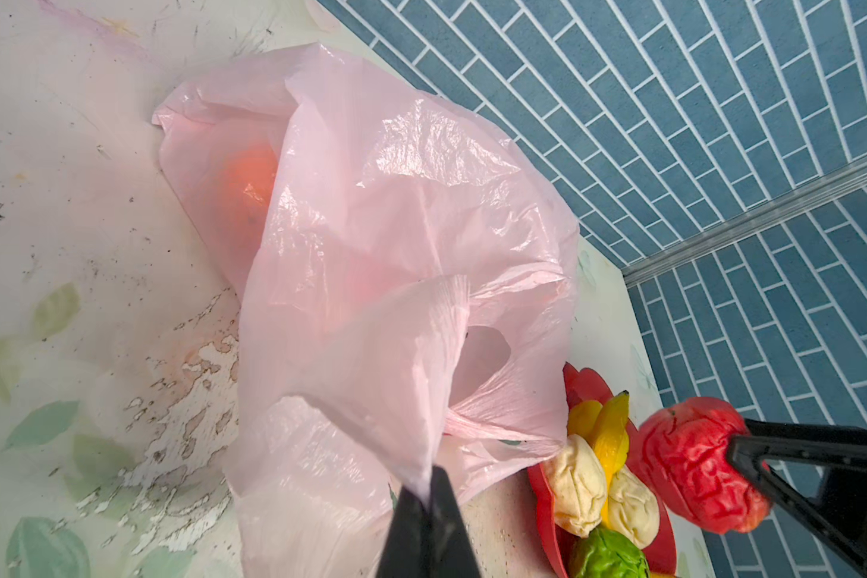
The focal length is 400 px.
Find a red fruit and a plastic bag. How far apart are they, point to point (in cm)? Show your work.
Red fruit: at (678, 450), depth ≈ 25.8 cm
Plastic bag: at (444, 373), depth ≈ 10.9 cm
Gap in the image plane ≈ 18.2 cm
Depth gap = 25.8 − 10.9 = 14.9 cm
Straight-line distance = √(gap in the image plane² + depth gap²) = √(18.2² + 14.9²) = 23.5 cm
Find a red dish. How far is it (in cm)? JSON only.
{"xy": [587, 386], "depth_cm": 48.0}
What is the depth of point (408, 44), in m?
0.603
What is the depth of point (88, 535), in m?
0.187
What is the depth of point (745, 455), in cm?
23.4
